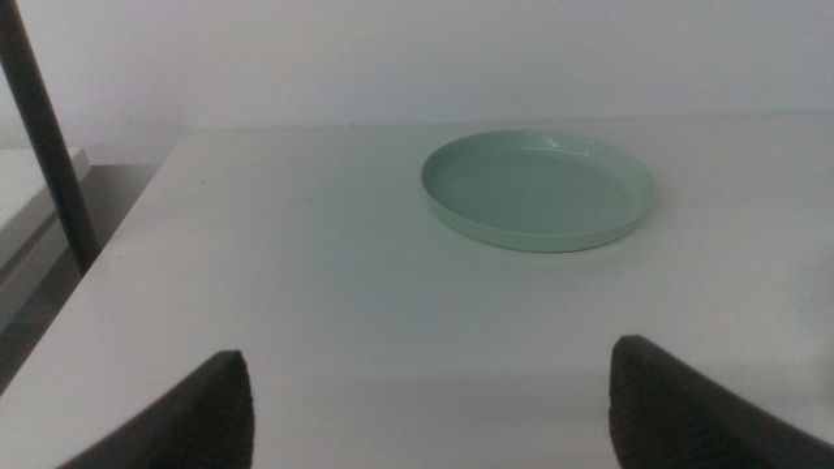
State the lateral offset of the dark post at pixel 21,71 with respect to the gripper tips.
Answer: The horizontal offset in the image from the tool tip to the dark post at pixel 21,71 is 9.6 inches to the left.
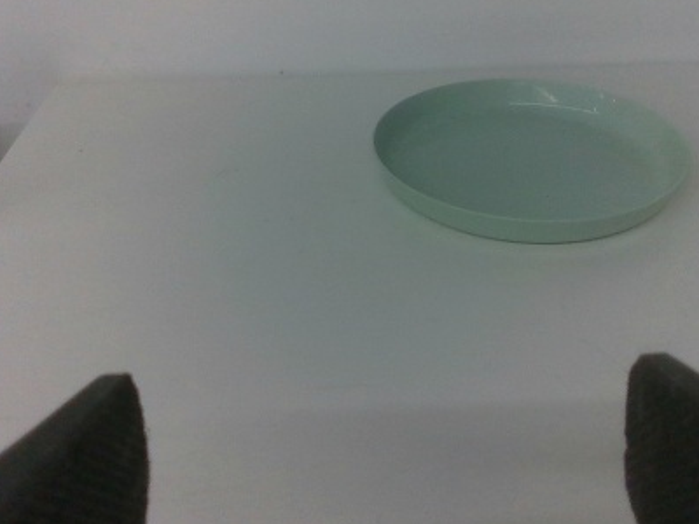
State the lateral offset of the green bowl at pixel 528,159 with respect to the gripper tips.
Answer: The horizontal offset in the image from the tool tip to the green bowl at pixel 528,159 is 3.9 inches to the right.
